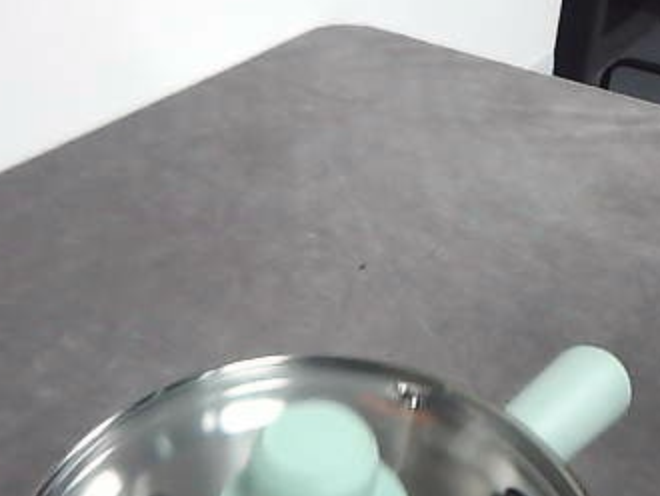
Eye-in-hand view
Need the farther of the surface at (575, 135) and the surface at (621, 247) from the camera.

The surface at (575, 135)

Check which of the surface at (453, 315) and the surface at (153, 15) is farther from the camera.

The surface at (153, 15)

Tell me how far it is between the surface at (369, 93) and the surface at (153, 15). No need to be exact.

Roughly 20 centimetres

The surface at (369, 93) and the surface at (175, 195): which of them is farther from the lens?

The surface at (369, 93)

In this picture, how far from the camera is the surface at (133, 281)? No need to be exact.

Roughly 59 centimetres

